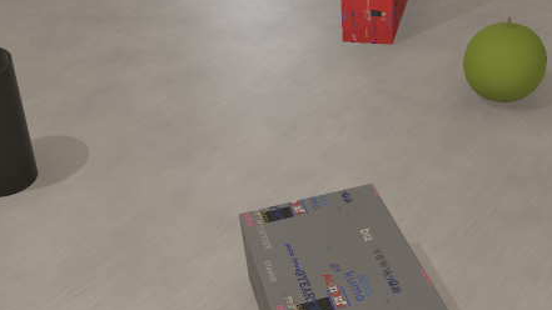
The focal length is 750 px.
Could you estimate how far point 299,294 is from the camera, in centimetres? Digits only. 44.0
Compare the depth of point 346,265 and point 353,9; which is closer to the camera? point 346,265
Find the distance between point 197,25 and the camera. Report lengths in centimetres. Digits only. 91.1
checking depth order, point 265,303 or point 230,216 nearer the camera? point 265,303
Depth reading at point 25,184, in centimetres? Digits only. 66.5
